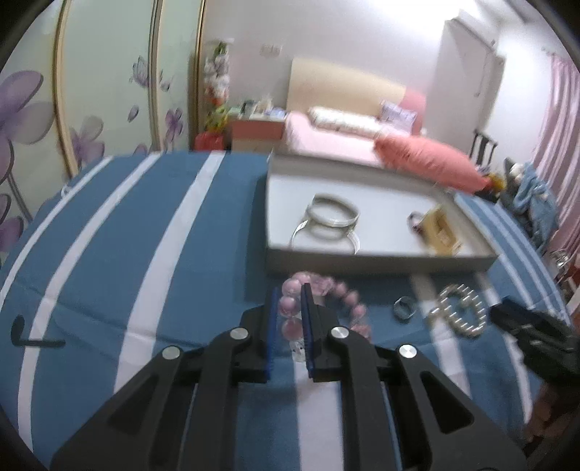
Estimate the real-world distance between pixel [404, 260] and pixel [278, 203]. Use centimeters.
16.3 centimeters

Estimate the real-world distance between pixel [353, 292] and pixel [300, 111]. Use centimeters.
210.6 centimeters

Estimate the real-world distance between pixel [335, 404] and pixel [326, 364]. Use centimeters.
9.4 centimeters

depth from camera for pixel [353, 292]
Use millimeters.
195 millimeters

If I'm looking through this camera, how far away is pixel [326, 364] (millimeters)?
65 millimeters

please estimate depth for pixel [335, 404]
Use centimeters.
11.9 centimeters

